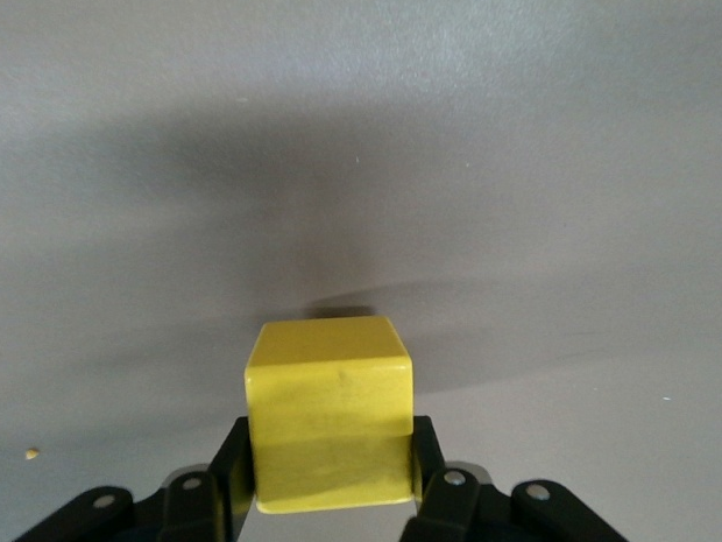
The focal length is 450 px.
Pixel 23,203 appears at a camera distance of 176 millimetres.
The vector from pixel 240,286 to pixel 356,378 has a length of 81 millimetres.
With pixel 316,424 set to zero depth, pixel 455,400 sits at 79 millimetres.
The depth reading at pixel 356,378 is 130 millimetres.
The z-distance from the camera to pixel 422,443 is 135 millimetres.
